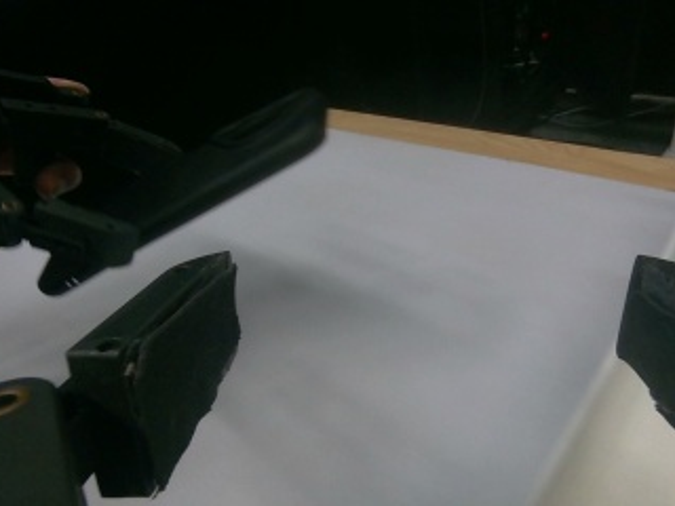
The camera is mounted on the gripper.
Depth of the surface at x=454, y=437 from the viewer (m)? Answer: That's 0.234 m.
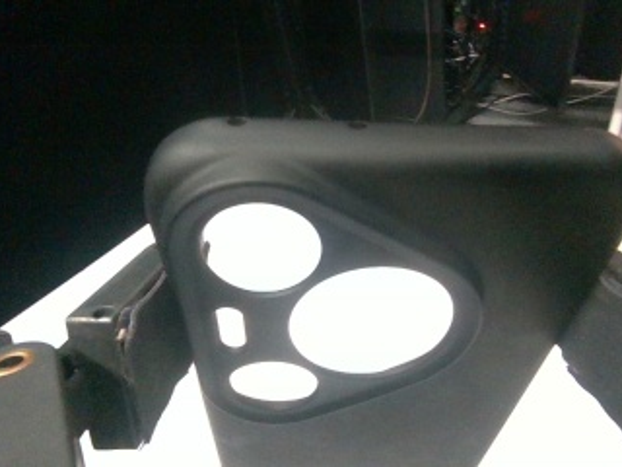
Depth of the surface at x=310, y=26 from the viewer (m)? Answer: That's 1.418 m.
